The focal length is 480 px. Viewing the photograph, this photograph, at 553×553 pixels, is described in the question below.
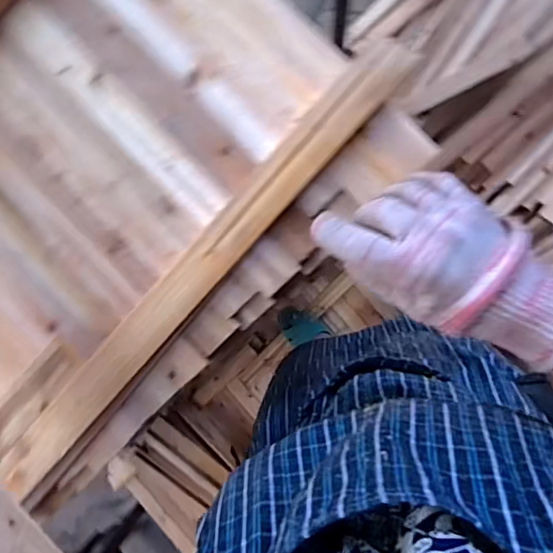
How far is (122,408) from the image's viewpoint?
46.9 centimetres

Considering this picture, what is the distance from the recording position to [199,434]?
1.266 m

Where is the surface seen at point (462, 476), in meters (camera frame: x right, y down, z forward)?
(0.097, 0.106, 0.272)

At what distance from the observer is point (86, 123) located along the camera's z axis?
0.461m

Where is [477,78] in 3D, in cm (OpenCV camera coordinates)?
(41.8, -41.6, 103.6)

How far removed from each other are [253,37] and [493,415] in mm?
372

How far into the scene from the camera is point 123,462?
1249 mm

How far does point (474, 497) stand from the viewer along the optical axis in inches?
10.20

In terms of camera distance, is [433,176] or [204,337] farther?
[204,337]

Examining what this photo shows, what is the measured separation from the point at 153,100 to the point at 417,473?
38.8 cm

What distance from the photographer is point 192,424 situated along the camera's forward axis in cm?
126.8

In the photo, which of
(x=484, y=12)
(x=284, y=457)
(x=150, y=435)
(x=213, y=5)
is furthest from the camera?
(x=150, y=435)

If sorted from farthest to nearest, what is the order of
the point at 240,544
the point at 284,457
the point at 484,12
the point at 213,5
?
the point at 484,12, the point at 213,5, the point at 284,457, the point at 240,544

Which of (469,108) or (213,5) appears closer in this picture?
(213,5)

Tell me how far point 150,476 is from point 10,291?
3.041 ft

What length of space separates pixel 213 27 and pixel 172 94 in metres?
0.073

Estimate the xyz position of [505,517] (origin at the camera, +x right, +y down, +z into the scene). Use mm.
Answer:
(108, 114, 246)

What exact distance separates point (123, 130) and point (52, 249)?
0.141 metres

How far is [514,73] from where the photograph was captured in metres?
1.034

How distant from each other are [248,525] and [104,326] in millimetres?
243

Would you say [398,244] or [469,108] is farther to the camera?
[469,108]

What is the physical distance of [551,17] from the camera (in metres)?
0.989

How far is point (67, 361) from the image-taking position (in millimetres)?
451
